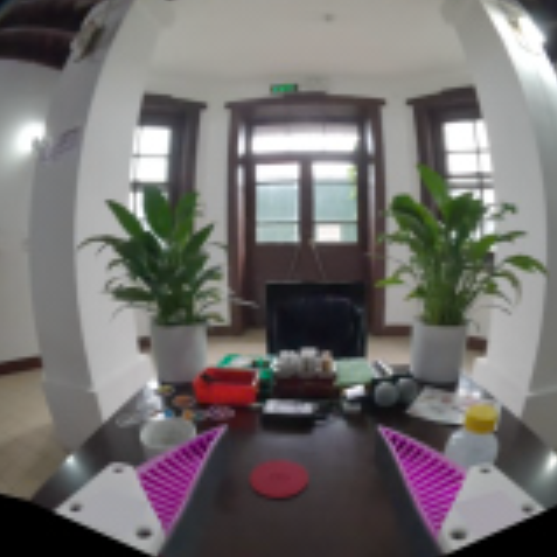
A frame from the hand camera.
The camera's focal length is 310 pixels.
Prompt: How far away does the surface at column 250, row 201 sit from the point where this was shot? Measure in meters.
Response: 4.860

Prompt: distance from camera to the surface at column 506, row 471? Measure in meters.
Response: 0.327

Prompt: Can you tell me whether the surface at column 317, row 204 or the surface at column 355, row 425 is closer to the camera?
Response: surface at column 355, row 425

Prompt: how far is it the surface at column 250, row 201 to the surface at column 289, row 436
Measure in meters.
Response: 4.616

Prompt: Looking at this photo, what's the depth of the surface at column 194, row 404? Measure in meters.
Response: 0.671

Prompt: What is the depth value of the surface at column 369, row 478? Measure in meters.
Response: 0.396

